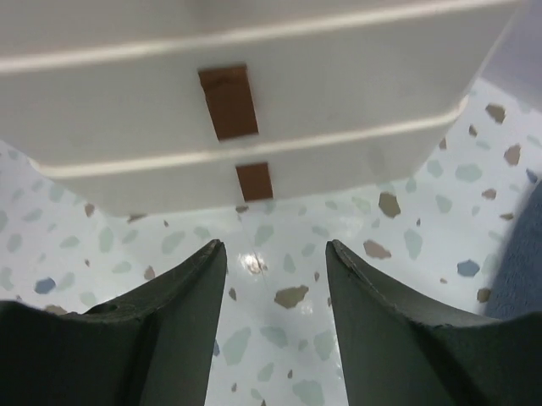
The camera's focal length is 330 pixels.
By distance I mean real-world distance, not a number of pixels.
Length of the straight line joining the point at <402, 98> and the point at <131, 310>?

approx 16.3 cm

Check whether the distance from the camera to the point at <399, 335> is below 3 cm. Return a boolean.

false

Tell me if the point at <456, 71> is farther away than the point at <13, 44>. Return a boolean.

true

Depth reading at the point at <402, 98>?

About 17.5 cm.

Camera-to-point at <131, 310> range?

7.2 cm.

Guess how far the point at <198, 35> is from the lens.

12.6 cm, roughly.

